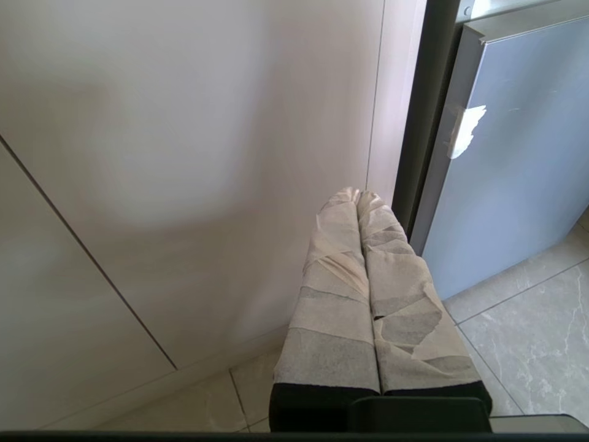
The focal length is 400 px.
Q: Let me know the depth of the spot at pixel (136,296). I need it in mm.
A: I'd say 608 mm.
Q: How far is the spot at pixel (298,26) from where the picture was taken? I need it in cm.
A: Around 43.6 cm.
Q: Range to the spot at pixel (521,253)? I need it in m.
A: About 1.067 m from the camera.
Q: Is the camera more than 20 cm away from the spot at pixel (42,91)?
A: Yep
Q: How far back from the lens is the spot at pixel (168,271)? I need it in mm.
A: Somewhere near 603 mm.
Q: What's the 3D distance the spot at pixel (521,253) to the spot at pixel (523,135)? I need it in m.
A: Around 0.539 m.
